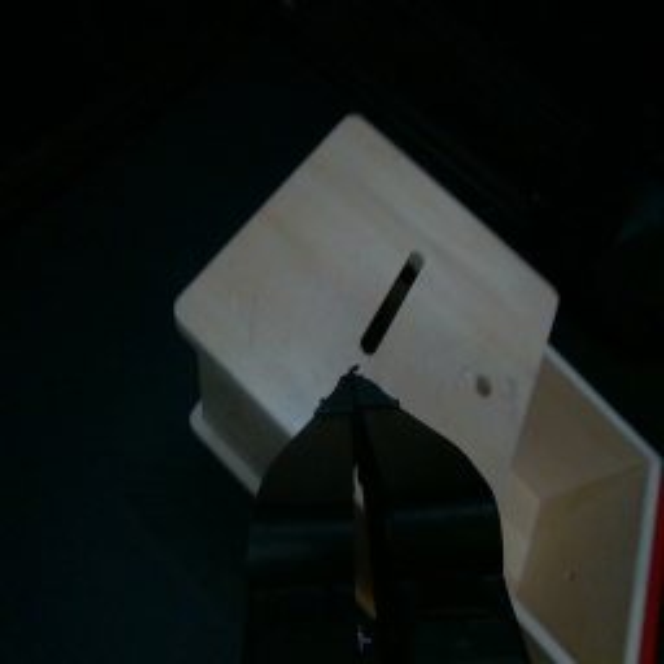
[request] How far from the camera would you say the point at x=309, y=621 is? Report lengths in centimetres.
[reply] roughly 7.0 centimetres
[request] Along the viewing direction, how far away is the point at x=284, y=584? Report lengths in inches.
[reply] roughly 2.8 inches
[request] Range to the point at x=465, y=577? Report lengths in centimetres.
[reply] roughly 7.2 centimetres
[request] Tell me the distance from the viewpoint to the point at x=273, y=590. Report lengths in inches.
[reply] roughly 2.8 inches
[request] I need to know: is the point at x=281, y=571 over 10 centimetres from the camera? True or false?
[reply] false
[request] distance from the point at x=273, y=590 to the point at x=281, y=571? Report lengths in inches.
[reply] roughly 0.1 inches
